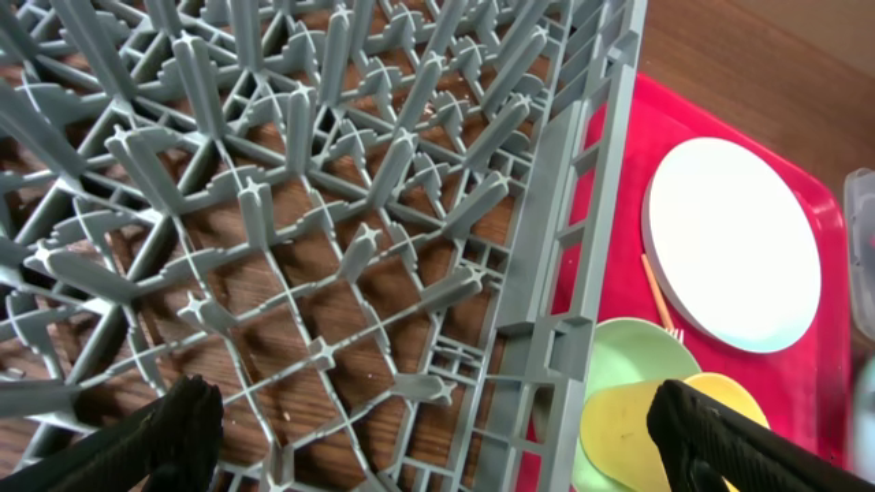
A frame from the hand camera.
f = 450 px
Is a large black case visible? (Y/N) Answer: N
plate visible? (Y/N) Answer: Y
